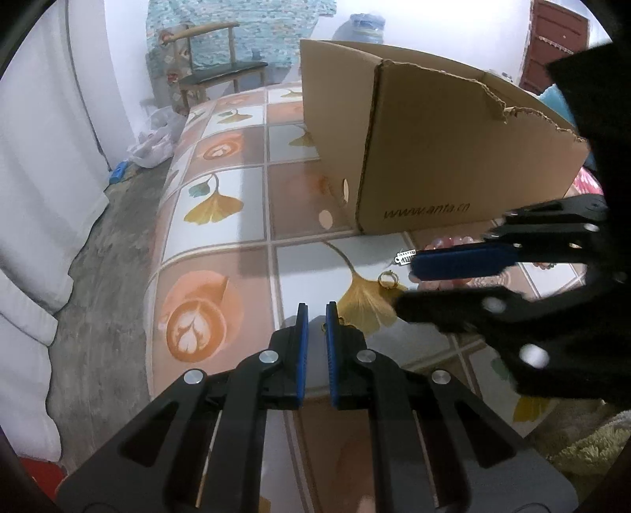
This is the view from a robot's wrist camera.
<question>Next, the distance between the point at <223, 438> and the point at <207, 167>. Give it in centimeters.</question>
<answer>24.5 cm</answer>
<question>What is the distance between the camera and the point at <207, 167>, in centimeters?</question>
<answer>22.7 cm</answer>
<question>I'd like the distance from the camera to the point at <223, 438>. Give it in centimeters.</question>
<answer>4.4 cm</answer>
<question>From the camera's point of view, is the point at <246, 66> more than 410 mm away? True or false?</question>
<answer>true</answer>
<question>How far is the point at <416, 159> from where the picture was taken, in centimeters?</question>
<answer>11.9 cm</answer>
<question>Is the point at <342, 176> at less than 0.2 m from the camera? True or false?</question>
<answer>true</answer>
